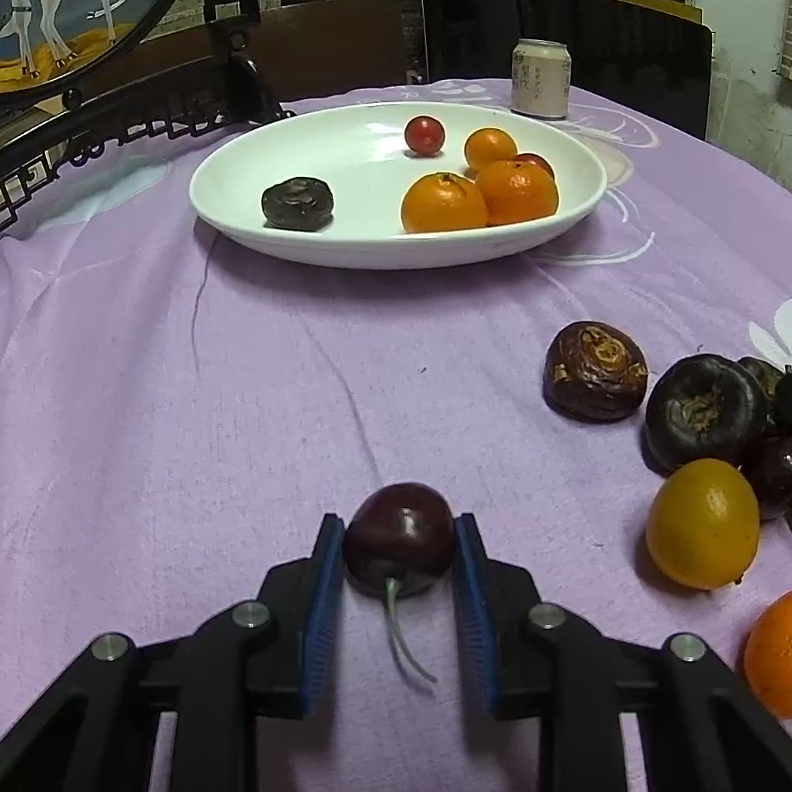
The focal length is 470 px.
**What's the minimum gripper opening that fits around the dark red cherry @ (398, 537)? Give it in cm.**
approx. 2.6 cm

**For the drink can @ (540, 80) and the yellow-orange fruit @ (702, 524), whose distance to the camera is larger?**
the drink can

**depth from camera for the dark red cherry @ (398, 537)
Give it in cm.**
approx. 10.5 cm

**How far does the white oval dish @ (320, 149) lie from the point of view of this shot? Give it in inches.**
approx. 12.8 in

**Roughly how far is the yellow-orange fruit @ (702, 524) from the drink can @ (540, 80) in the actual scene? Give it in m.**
approx. 0.480 m

